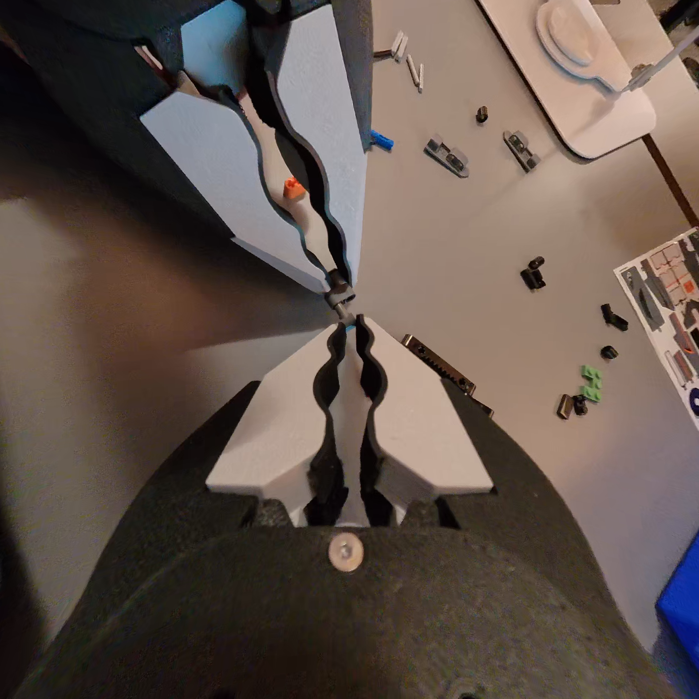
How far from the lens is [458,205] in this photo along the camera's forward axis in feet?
0.702

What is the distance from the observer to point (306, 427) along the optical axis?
7.7 cm

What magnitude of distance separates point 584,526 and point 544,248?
0.201 metres

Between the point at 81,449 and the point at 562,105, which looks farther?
the point at 562,105

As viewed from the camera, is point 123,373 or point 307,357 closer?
point 307,357

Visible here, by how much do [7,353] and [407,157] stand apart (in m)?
0.246

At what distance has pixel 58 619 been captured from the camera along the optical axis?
11.1 centimetres

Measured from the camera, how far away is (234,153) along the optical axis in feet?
0.315

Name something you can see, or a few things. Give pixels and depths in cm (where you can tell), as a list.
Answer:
- blue pin [382, 139]: 19.7 cm
- thin grey pin [343, 311]: 15.2 cm
- small orange brick [294, 188]
- white rounded board [548, 75]: 27.2 cm

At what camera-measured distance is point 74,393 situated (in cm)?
12.6

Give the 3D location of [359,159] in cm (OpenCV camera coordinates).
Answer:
(0.4, -7.5, 11.5)

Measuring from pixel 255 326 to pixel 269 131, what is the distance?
0.404 ft

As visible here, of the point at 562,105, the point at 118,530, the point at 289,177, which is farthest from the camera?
the point at 562,105

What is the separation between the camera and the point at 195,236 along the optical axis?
0.507 feet

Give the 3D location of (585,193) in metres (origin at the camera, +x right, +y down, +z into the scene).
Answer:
(0.210, -0.139, 0.261)

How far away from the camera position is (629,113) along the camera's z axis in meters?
0.302

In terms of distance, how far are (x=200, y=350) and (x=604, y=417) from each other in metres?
0.275

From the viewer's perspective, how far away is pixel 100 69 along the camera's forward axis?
0.074 m
